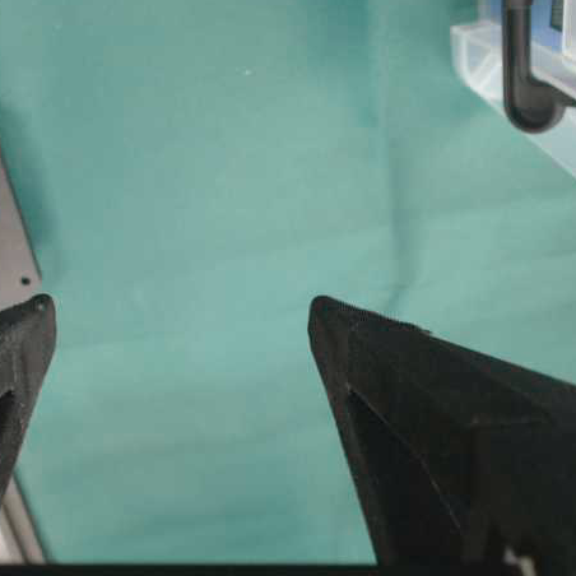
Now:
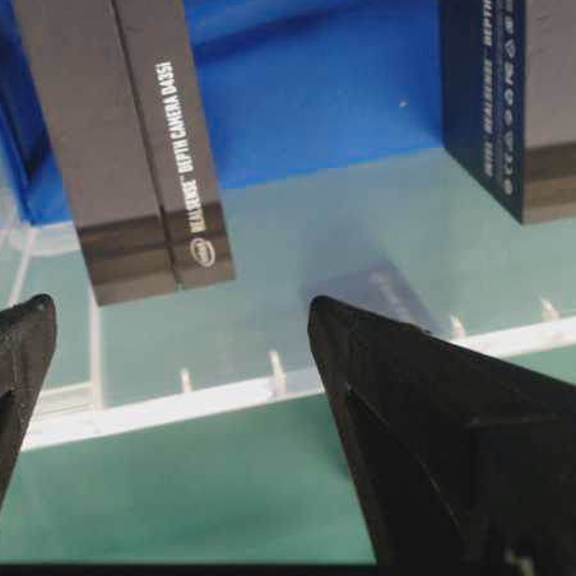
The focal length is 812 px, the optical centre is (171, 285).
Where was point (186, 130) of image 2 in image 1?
out of view
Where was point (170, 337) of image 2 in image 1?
out of view
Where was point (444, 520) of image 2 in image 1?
on the gripper
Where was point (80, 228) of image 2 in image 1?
out of view
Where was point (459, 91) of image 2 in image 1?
out of view
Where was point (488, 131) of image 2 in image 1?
out of view
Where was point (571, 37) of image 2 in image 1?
out of view
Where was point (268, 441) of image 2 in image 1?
out of view
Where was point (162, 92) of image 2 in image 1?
out of view
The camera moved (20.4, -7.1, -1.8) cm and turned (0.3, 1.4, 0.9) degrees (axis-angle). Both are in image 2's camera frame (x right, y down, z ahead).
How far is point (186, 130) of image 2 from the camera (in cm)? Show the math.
Same point in image 1: out of view, so can't triangulate
Estimated depth ~ 27.1 cm
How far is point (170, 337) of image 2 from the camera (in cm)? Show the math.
Same point in image 1: out of view, so can't triangulate
Estimated depth ~ 29.5 cm
